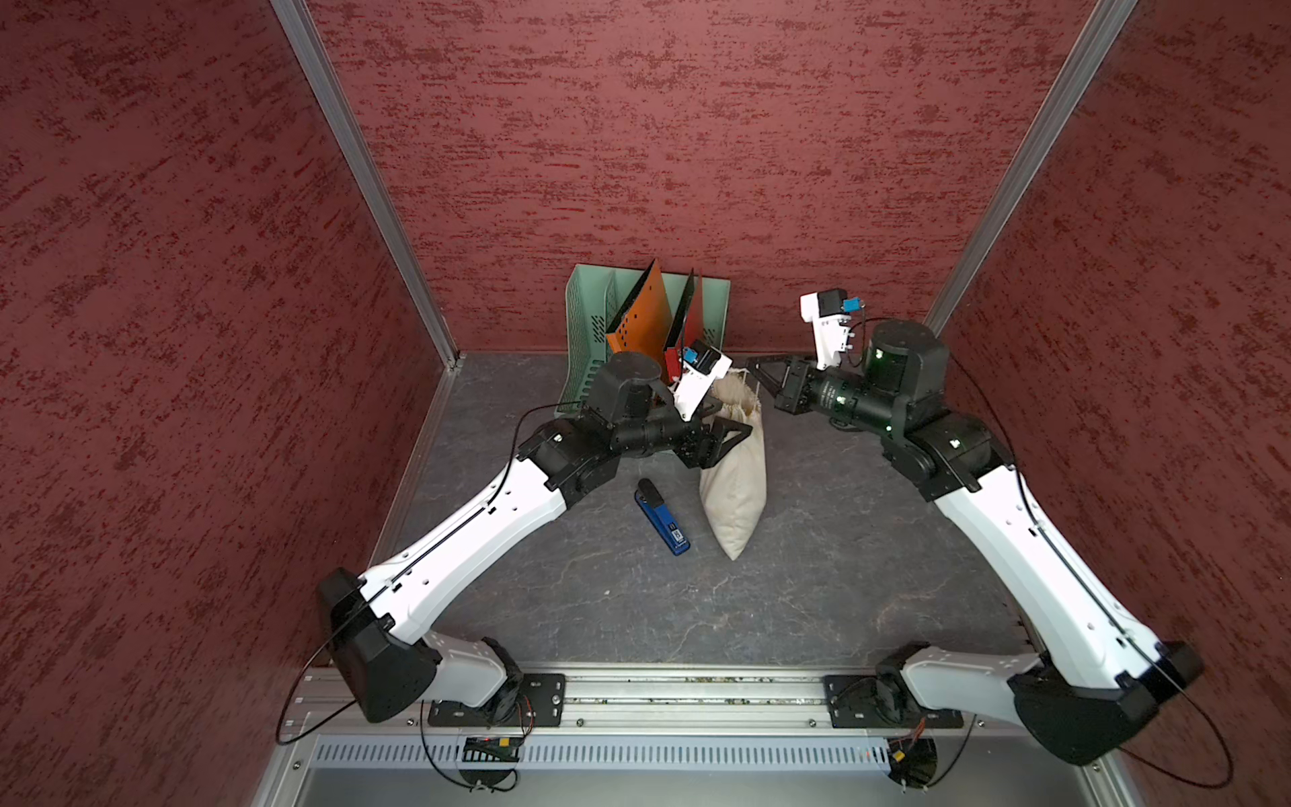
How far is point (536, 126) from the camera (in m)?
0.842
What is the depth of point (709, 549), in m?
0.917
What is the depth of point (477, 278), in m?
1.095
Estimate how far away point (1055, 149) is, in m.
0.838
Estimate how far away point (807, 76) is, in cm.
78.1
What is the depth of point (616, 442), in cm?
54.3
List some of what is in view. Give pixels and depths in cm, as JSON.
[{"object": "beige cloth drawstring soil bag", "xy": [733, 485], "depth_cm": 80.6}, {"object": "orange perforated folder", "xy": [647, 320], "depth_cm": 95.6}, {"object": "blue black stapler", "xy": [659, 515], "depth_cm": 91.3}, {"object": "red perforated folder", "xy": [688, 329], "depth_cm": 83.7}, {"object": "green plastic file organizer", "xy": [595, 295], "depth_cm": 105.2}]
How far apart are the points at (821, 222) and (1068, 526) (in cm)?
69.1
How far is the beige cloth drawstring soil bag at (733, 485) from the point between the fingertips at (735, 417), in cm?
18.4
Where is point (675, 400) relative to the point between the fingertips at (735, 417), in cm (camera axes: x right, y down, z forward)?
-8.3, -2.4, -5.2
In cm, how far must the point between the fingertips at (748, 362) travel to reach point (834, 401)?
13.5
